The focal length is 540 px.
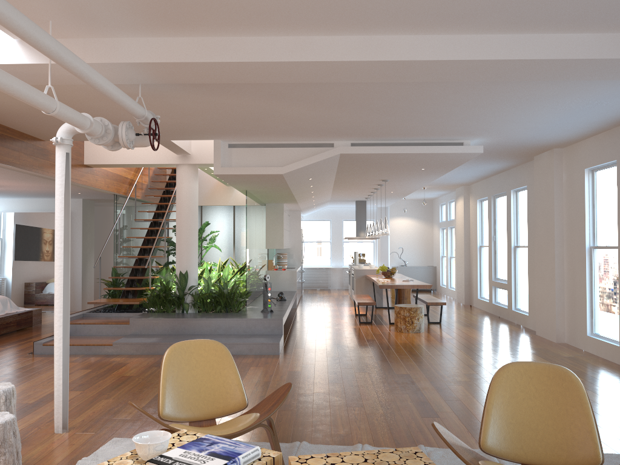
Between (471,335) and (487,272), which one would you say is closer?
(471,335)

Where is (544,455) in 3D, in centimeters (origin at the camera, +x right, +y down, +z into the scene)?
(115, 109, 262)

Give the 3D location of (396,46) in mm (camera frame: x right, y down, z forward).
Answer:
(594, -1273, 3670)

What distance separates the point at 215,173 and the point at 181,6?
3.68 meters

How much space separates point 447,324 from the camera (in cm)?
915

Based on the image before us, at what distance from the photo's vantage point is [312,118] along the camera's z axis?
18.6 feet

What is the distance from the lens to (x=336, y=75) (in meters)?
4.00

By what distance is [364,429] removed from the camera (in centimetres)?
397

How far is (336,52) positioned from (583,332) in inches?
208

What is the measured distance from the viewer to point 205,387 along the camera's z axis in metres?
3.42

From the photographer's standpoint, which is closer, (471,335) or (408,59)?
(408,59)

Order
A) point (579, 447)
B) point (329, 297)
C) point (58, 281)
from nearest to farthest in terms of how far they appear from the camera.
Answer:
point (579, 447)
point (58, 281)
point (329, 297)

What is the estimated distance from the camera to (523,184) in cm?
896

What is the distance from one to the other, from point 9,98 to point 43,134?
5.30 feet

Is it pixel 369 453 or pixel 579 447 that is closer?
pixel 369 453

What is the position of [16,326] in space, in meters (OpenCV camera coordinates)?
(-4.65, 1.48, 8.49)

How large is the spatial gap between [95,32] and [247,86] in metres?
1.32

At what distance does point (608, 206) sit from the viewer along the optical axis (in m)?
6.54

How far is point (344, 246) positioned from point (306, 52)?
43.5ft

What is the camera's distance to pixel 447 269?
47.1 ft

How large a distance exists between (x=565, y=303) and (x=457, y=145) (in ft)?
8.85

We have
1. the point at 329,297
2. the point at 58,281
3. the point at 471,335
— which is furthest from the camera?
the point at 329,297

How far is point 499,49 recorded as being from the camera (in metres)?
3.66
